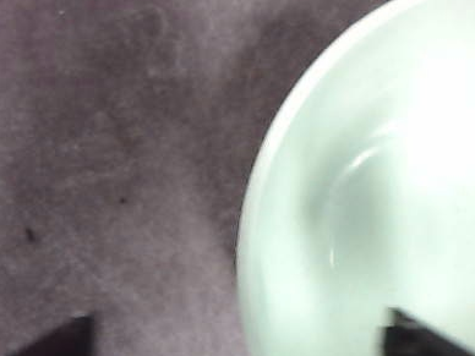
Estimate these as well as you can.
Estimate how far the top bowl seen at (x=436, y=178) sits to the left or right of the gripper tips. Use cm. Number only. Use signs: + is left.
-6.4
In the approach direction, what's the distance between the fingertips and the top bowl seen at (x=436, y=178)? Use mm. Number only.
59
